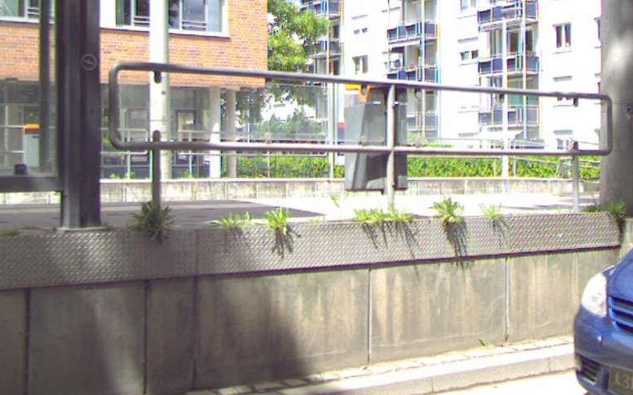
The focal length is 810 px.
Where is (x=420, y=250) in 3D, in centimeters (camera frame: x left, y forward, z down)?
(-68, 536, 33)

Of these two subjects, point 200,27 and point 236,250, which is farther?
point 200,27

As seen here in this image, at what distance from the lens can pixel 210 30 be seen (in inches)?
868

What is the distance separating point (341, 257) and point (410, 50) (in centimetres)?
4894

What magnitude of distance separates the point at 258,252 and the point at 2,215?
1640 mm

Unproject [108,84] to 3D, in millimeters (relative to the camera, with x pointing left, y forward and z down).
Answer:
(1145, 4380, -599)

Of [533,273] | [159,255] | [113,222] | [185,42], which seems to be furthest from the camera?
[185,42]

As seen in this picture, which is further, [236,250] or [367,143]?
[367,143]

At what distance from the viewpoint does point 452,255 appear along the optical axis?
5.54 m

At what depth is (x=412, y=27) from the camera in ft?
163

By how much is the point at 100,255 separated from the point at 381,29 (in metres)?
52.0

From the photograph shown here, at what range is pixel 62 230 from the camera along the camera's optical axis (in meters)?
4.09

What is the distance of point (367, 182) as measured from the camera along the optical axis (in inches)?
211

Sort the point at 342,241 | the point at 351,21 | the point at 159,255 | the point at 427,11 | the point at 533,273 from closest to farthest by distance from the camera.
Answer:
the point at 159,255 → the point at 342,241 → the point at 533,273 → the point at 427,11 → the point at 351,21

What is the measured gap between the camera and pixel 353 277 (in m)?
5.09

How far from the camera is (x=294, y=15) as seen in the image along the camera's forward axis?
37331 mm

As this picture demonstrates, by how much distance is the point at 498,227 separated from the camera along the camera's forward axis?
578cm

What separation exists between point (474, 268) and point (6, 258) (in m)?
3.12

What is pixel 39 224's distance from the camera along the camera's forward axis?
4.60 meters

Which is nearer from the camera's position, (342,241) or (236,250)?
(236,250)

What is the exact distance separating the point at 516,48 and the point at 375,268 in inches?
1595

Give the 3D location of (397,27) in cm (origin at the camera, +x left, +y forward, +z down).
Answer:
(-507, 5079, -1036)

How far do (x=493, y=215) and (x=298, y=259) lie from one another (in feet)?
5.44
